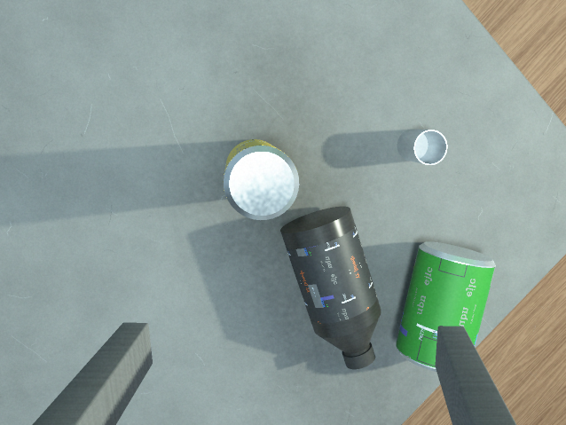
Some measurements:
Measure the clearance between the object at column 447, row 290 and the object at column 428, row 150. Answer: 7.7 centimeters
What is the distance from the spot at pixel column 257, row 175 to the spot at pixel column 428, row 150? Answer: 21.2 centimeters
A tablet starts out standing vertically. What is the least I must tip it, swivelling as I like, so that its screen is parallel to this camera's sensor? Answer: 79 deg
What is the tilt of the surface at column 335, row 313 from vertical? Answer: 70 deg
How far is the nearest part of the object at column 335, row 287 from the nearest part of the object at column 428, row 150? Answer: 7.3 centimeters
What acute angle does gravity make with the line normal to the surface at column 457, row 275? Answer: 19 deg
